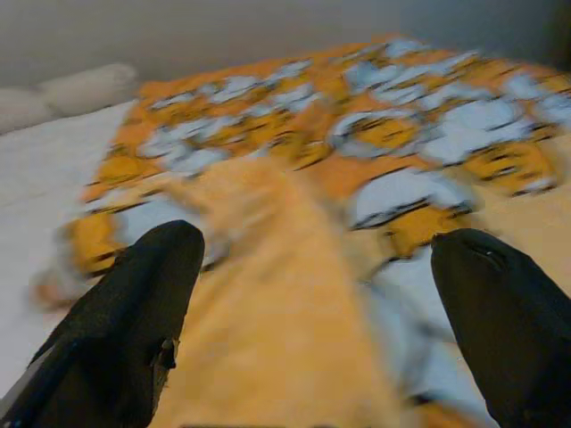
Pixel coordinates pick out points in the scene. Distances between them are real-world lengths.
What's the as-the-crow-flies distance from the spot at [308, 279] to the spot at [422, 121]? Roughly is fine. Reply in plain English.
Estimated: 44 cm.
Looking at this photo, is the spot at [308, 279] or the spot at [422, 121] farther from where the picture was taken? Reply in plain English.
The spot at [422, 121] sits farther back.
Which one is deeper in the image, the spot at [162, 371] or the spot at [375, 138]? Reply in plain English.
The spot at [375, 138], by depth.
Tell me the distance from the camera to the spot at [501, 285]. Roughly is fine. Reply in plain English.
The depth is 7 cm.
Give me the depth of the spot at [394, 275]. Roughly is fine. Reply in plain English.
Roughly 34 cm from the viewpoint.
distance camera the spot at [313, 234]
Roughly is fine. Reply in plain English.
It's 29 cm away.
